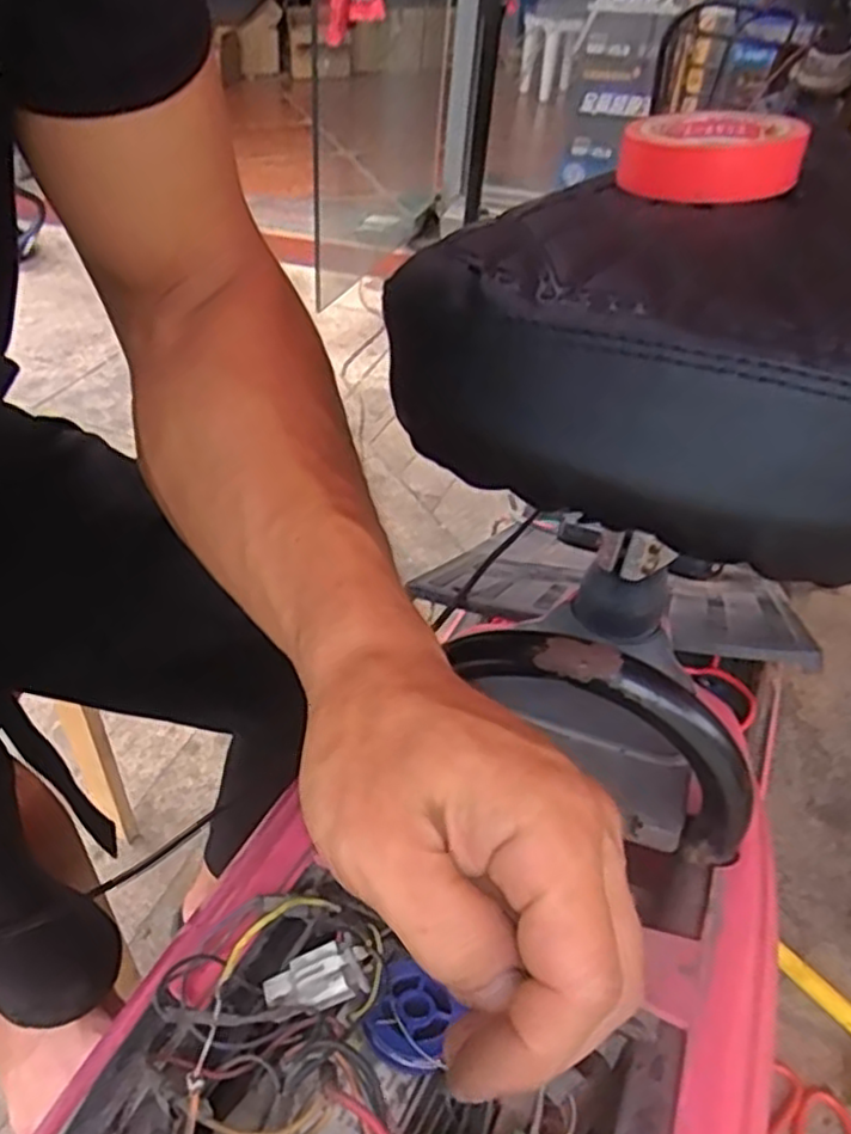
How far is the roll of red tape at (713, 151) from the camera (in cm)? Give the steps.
Edges: (617, 157), (804, 157)
Actual size ≈ 6.2 cm
Size in pixels = 804 − 617 = 187 px
Focal length ≈ 810 px
Depth = focal length × actual size / size in pixels = 810 × 6.2 / 187 = 26.9 cm
